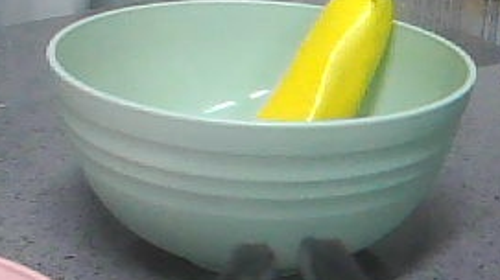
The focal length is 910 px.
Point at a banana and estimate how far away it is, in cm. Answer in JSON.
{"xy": [325, 83], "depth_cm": 45.7}
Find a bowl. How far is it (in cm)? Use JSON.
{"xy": [165, 83], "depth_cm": 50.6}
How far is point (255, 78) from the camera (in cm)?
52.4
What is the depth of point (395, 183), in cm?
37.6
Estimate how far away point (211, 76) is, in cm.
52.1
